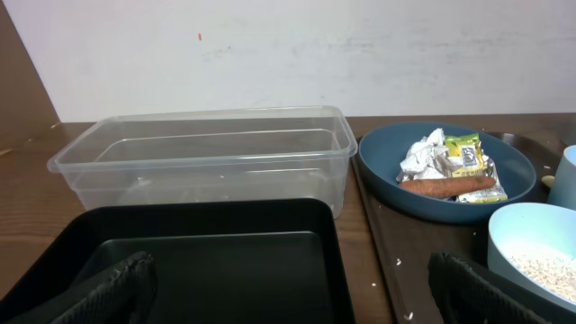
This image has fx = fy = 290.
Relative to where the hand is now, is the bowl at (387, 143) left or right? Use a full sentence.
With respect to the fingers, the bowl at (387, 143) is located on the right.
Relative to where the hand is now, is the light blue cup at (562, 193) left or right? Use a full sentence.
With respect to the fingers, the light blue cup at (562, 193) is located on the right.
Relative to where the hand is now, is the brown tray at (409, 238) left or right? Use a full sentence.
With respect to the fingers, the brown tray at (409, 238) is located on the right.
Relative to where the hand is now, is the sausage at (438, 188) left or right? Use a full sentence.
With respect to the fingers, the sausage at (438, 188) is located on the right.
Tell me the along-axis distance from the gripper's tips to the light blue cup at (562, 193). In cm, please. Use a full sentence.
To be level with the light blue cup at (562, 193), the gripper must still advance 18 cm.
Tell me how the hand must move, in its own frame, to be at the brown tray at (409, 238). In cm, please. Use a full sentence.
Using the gripper's own axes, the move from the fingertips to the brown tray at (409, 238) is 13 cm right, 14 cm down and 18 cm forward.
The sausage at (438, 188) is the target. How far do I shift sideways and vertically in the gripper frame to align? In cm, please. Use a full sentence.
To center the sausage at (438, 188) on the tool axis, the gripper moves 18 cm right and 11 cm down.
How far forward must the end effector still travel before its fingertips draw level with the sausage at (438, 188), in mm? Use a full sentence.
The sausage at (438, 188) lies ahead of the gripper tips, along the gripper axis, by 229 mm.
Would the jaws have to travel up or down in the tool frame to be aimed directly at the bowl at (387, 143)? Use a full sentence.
To aim directly at the bowl at (387, 143), the end effector must shift, in its own frame, down.
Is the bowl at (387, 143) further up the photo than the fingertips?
Yes.
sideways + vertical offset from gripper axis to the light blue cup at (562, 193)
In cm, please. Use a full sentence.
The alignment correction needed for the light blue cup at (562, 193) in gripper coordinates is 27 cm right and 8 cm down.
